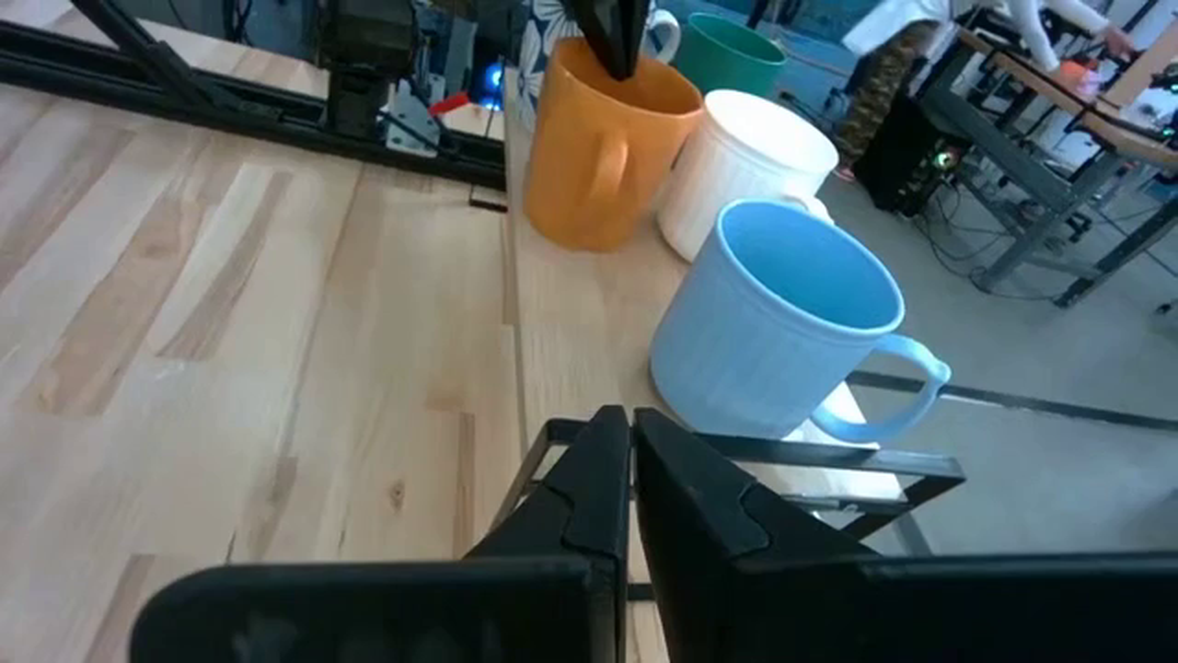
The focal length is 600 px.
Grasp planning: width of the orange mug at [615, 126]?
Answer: 0.075 metres
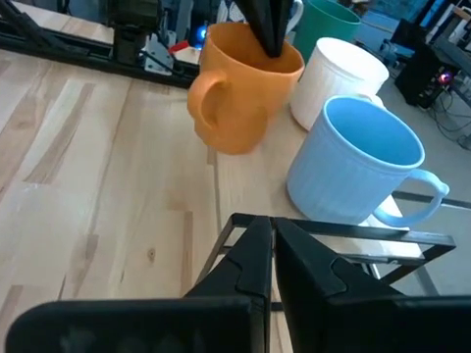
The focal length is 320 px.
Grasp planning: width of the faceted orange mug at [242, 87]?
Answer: 0.076 metres
